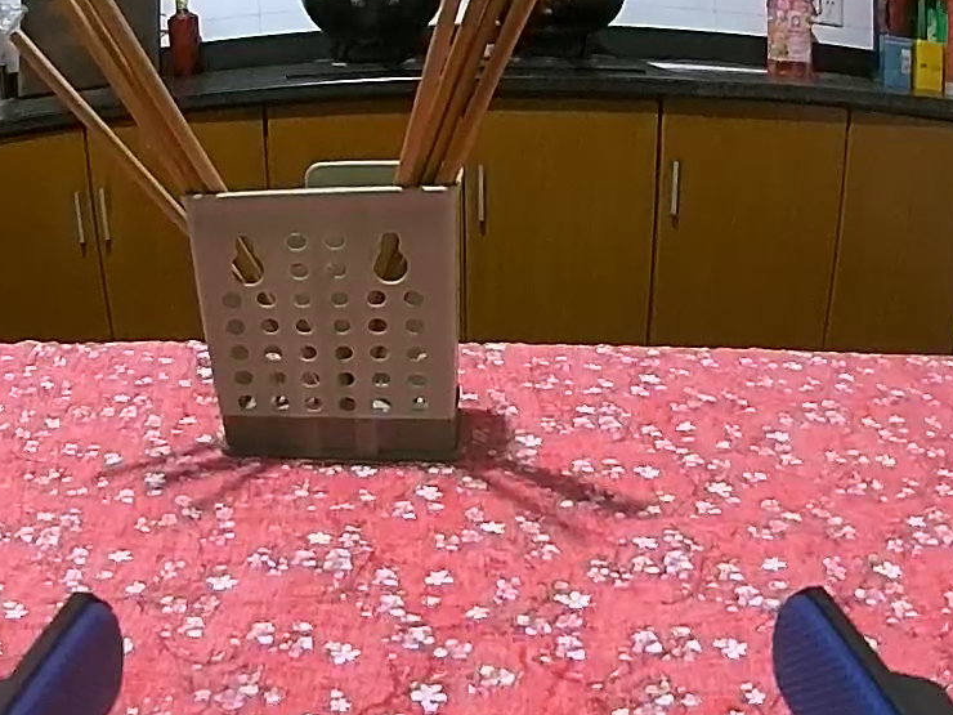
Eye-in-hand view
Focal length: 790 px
| the utensil holder located at 335,352 real width | 0.129 meters |
| the chopstick located at 442,171 observed depth | 0.346 meters |
| range to the utensil holder located at 335,352 | 0.389 meters |
